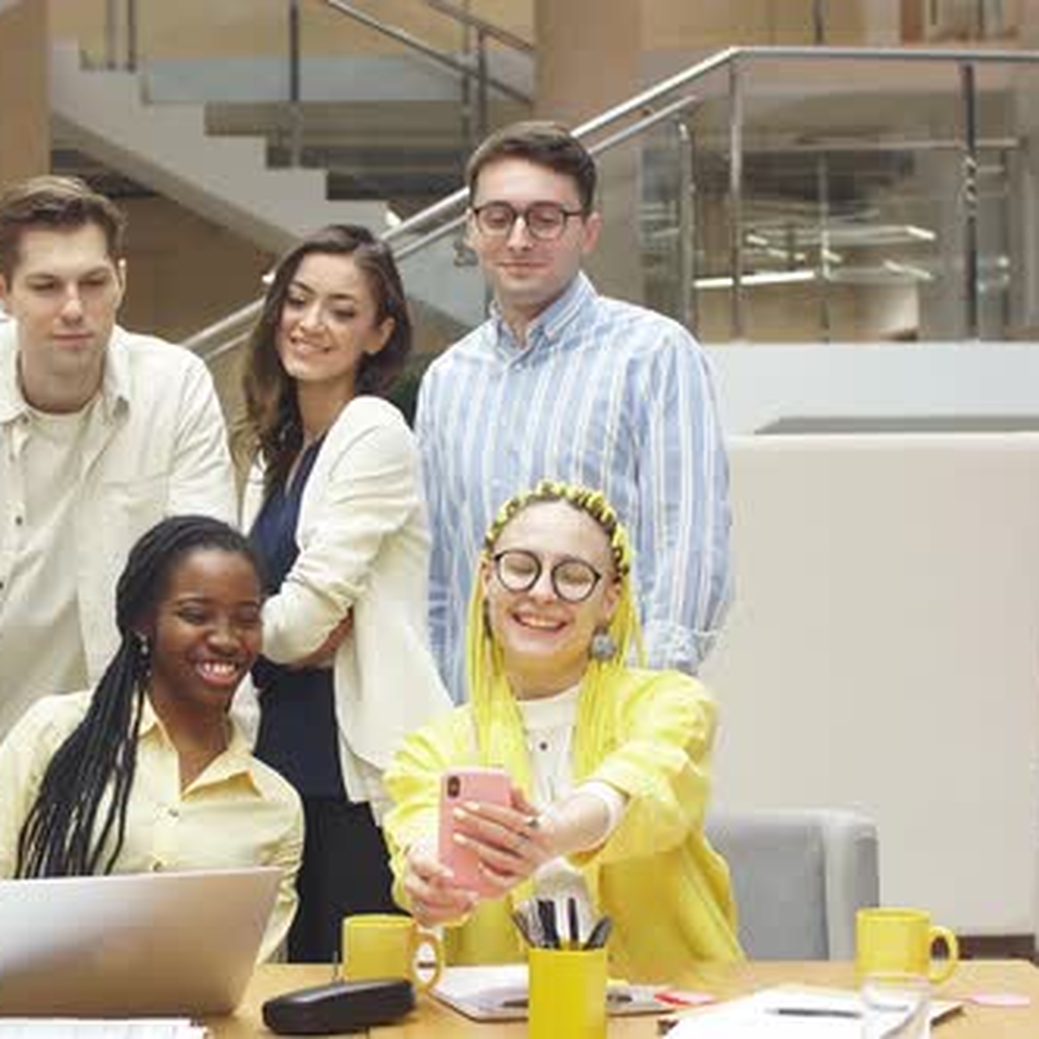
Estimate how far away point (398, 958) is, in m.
2.564
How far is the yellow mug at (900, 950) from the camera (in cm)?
249.6
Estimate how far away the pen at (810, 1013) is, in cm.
244.1
